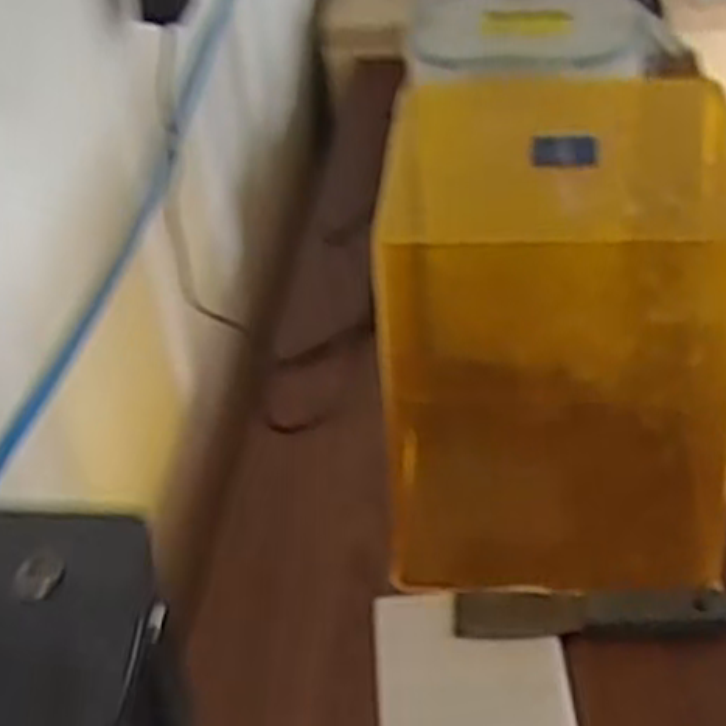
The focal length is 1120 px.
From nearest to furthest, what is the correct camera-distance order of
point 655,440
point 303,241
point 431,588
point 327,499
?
point 655,440 → point 431,588 → point 327,499 → point 303,241

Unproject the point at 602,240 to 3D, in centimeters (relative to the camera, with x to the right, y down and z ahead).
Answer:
(13.0, -6.6, 60.6)

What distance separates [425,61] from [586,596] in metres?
0.39

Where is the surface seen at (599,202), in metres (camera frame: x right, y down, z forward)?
(0.133, -0.090, 0.632)

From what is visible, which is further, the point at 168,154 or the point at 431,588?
the point at 168,154

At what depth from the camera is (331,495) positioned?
854 millimetres

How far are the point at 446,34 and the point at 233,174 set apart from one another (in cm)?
40.2

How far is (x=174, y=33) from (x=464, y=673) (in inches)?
18.62

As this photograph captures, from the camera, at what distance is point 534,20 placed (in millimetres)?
844

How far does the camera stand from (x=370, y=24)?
59.89 inches

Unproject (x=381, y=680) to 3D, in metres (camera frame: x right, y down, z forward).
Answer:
(0.012, 0.205, 0.716)

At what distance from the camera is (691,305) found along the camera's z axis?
621 mm

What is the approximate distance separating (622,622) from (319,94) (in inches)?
32.42

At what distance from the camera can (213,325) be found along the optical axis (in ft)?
3.01

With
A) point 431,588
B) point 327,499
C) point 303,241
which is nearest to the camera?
point 431,588

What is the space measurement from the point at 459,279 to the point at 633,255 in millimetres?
95

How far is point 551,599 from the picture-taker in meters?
0.74

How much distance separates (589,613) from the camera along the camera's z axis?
2.391 feet

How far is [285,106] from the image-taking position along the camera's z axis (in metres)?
1.30

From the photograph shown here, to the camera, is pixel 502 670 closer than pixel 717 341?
No

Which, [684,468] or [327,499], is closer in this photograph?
[684,468]

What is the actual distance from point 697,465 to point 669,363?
0.08 metres

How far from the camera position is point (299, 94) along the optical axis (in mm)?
1327
